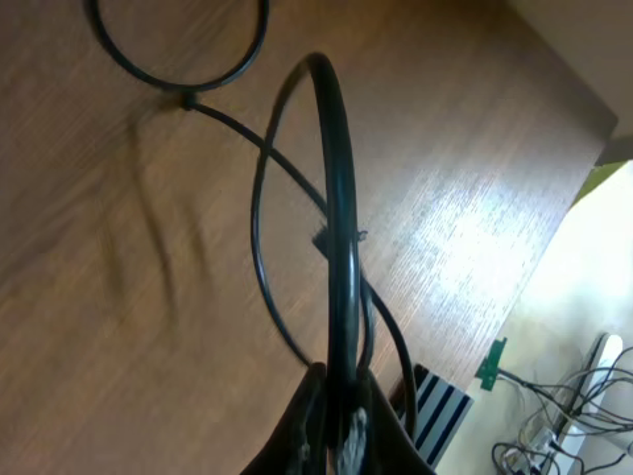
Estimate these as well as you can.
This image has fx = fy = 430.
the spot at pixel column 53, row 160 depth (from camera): 0.34 meters
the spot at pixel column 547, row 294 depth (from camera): 1.43 meters
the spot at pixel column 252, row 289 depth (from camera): 0.37 meters
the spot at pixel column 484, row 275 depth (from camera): 0.42 meters
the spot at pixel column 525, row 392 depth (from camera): 1.42 meters
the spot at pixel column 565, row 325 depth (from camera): 1.45 meters
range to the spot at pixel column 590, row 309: 1.47 meters
